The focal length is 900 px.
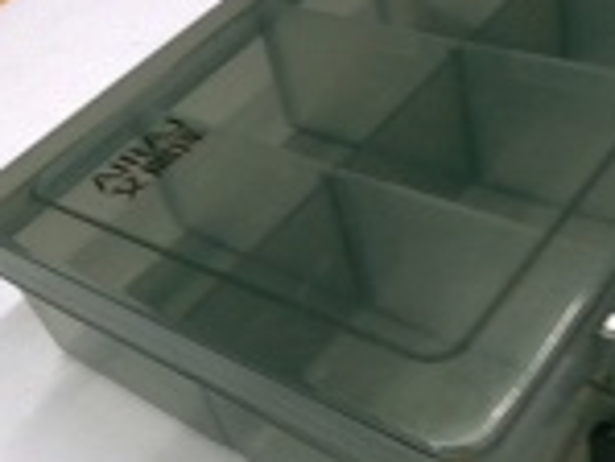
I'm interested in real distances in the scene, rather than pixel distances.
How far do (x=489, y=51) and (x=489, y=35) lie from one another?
0.02 meters

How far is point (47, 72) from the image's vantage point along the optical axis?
1.108 ft

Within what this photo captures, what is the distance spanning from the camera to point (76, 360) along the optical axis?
0.22 metres

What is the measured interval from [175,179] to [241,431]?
0.05 meters

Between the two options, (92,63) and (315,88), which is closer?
(315,88)

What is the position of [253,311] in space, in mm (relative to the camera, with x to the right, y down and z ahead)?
(-9, 14, 150)

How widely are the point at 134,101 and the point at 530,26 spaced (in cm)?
10.1

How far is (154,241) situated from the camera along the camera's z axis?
171 mm

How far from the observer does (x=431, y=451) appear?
120 millimetres

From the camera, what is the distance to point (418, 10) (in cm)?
27.0

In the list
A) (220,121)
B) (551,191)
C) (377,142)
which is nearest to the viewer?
(377,142)

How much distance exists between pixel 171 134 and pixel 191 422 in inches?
2.48

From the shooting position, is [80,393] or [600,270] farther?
[80,393]

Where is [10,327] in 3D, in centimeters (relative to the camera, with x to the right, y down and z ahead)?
(-7.8, 2.6, 23.5)

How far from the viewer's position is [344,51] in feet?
0.76

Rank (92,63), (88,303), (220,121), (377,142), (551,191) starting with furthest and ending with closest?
(92,63), (220,121), (551,191), (377,142), (88,303)

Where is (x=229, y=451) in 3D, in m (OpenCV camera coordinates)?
(-0.017, 0.047, 0.188)

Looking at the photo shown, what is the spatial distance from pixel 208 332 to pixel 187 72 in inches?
3.93

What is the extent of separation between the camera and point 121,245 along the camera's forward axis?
0.567 feet

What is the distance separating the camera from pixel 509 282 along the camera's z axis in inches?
5.47

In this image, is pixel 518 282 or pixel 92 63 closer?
pixel 518 282

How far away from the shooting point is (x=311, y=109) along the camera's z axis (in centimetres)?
25.6

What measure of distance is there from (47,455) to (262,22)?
0.406 ft
